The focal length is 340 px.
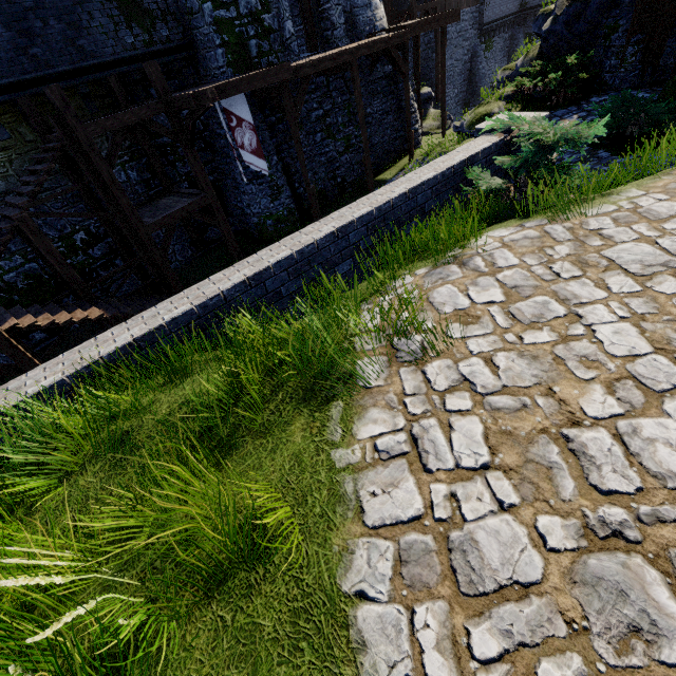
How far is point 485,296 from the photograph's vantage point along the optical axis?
305 centimetres

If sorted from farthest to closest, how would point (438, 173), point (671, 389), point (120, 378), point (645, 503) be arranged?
point (438, 173) > point (120, 378) > point (671, 389) > point (645, 503)

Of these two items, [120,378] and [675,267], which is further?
[120,378]

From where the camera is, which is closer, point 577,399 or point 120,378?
point 577,399

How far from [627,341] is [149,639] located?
3.38 m

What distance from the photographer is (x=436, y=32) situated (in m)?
24.8

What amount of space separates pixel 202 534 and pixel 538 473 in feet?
6.31

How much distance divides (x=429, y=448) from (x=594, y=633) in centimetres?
101

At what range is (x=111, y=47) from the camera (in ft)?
39.4

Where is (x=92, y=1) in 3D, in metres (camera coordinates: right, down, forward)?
(-8.21, -11.25, 11.30)

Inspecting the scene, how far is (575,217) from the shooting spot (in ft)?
11.7

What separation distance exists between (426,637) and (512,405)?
1352 mm

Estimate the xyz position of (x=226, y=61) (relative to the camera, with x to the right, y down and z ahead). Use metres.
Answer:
(-4.43, -10.98, 13.44)

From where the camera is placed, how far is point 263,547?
69.2 inches

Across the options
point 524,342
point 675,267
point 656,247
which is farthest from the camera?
point 656,247

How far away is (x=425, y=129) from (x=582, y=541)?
28794 millimetres

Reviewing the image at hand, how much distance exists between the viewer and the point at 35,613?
1979mm

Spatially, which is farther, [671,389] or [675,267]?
[675,267]

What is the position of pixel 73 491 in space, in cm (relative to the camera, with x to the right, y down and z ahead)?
(-194, 113, 248)

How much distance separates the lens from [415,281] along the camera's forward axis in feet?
12.0

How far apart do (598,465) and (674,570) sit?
49 centimetres

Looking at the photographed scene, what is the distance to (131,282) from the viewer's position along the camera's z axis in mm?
15141

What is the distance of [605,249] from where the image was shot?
10.4ft
